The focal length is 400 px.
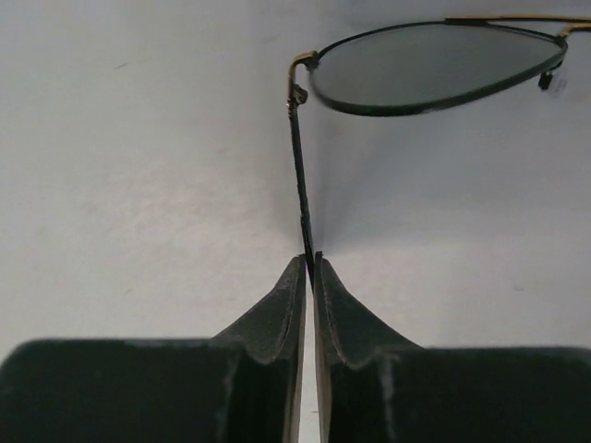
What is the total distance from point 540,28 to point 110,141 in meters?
0.143

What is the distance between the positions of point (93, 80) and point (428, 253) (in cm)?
13.4

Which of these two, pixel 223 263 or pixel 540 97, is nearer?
pixel 540 97

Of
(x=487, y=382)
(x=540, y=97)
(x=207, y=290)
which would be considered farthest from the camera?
(x=207, y=290)

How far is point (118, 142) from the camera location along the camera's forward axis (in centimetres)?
14.3

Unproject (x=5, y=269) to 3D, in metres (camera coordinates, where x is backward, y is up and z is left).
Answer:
(-0.181, -0.021, 0.128)

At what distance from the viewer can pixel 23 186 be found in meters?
0.157

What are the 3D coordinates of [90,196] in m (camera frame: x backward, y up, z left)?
(-0.156, 0.010, 0.079)

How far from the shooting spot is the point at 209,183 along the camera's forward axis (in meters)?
0.148

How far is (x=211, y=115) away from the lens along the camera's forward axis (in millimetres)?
135

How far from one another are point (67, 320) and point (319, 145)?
0.492 ft

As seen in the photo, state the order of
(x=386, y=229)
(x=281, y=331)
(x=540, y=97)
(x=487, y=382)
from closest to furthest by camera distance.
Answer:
(x=487, y=382)
(x=281, y=331)
(x=540, y=97)
(x=386, y=229)

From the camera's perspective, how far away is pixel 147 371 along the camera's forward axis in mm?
32

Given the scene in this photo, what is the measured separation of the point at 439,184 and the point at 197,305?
0.115m

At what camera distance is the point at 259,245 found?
0.524ft

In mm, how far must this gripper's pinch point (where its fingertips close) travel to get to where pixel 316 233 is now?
13

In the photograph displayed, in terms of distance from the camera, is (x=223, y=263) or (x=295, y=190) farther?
(x=223, y=263)

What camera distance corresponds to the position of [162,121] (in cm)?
13.8

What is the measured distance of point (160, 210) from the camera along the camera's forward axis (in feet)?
0.513

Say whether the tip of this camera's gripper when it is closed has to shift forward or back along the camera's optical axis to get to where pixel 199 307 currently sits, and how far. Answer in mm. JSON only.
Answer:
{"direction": "forward", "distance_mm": 31}

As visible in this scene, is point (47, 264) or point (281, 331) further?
point (47, 264)

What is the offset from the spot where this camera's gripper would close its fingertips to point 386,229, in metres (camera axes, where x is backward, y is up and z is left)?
(0.000, 0.014, -0.029)

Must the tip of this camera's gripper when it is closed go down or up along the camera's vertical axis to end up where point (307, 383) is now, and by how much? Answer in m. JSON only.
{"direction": "down", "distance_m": 0.065}

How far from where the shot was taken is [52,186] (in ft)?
0.512

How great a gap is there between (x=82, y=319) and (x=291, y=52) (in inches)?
6.18

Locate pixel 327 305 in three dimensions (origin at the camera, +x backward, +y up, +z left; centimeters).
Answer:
(-9.6, -2.0, -0.8)

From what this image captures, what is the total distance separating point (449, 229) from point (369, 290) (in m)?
0.042
